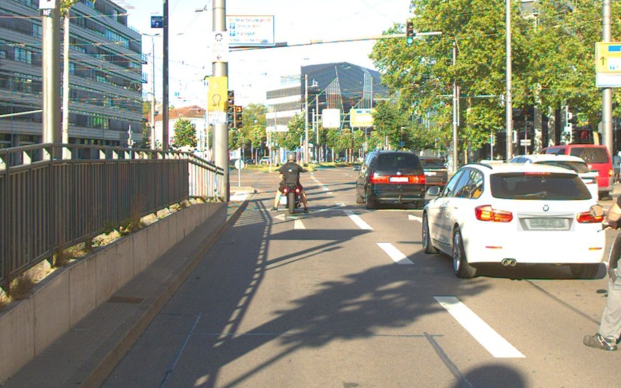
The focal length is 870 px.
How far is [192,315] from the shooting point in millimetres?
8599

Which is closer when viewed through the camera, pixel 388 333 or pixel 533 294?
pixel 388 333

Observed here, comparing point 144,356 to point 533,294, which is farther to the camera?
point 533,294

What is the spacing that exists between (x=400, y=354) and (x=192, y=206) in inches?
398

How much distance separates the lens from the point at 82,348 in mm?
6467

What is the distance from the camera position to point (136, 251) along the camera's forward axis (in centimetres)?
1001

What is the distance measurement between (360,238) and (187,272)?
633 cm

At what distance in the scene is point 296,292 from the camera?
10.0m

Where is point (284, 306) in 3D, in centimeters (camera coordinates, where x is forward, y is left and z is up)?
(918, 27, -112)

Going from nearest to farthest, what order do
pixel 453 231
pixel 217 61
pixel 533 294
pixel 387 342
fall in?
pixel 387 342, pixel 533 294, pixel 453 231, pixel 217 61

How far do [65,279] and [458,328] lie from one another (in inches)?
139

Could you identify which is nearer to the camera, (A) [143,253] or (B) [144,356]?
(B) [144,356]

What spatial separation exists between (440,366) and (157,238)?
592 centimetres

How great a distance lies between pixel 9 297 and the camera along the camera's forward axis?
573 centimetres

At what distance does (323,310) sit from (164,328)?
1775 mm

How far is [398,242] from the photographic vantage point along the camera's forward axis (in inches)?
632

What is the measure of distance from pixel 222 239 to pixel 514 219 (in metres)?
7.05

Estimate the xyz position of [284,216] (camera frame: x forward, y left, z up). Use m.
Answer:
(22.65, 0.68, -0.56)

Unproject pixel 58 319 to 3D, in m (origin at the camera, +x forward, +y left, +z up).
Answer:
(6.56, 1.88, -0.89)

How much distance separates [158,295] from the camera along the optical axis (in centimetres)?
908

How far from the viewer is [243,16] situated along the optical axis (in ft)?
106

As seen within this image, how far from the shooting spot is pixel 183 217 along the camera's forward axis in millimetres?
14445

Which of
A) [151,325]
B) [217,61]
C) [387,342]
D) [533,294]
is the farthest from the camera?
[217,61]
